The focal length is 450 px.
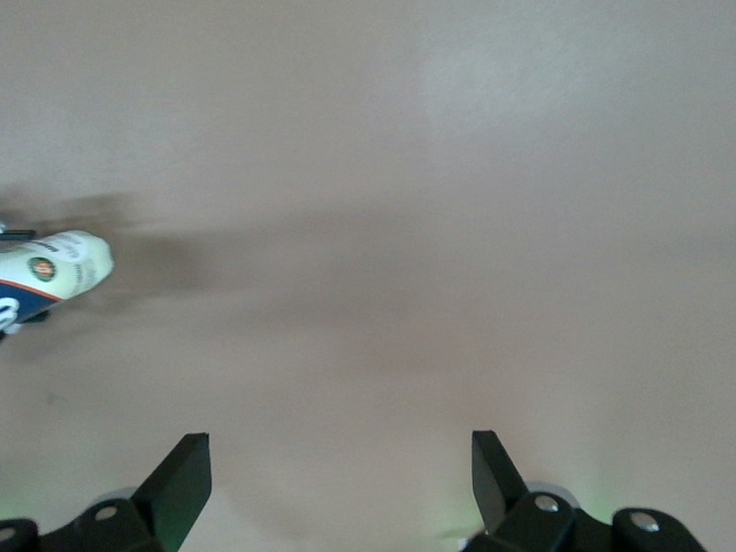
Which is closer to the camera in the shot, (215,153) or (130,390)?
(215,153)

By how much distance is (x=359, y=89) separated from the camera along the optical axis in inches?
19.54

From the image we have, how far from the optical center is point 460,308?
1.856 feet

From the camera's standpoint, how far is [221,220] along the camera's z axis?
1.807 feet

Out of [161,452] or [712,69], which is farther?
[161,452]

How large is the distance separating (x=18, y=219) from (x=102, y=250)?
0.420 feet

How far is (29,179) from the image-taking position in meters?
0.55

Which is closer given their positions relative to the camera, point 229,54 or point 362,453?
point 229,54

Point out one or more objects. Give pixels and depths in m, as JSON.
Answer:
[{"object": "can", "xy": [58, 271], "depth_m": 0.468}]

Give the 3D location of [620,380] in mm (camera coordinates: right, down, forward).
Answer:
(328, 134, 580)

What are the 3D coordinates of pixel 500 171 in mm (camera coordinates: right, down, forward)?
(150, -122, 513)

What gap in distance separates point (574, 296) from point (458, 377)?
18.1cm

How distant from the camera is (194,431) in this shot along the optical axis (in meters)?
0.65

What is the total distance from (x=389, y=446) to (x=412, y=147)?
0.41m

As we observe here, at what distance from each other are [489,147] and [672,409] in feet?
1.40

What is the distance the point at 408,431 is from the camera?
2.050ft

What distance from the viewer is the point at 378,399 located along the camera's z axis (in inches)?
24.12

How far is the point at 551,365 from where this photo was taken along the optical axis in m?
0.58
